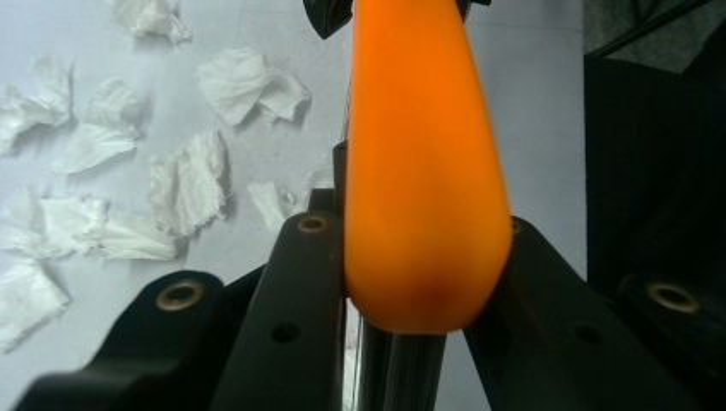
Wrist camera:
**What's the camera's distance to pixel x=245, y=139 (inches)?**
8.1 in.

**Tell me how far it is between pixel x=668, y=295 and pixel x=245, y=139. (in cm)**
19.3 cm.

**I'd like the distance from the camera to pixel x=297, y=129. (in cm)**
20.6 cm.

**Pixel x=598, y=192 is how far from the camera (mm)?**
273 mm.

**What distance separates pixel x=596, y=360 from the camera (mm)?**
47 mm.

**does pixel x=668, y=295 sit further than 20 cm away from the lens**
No.

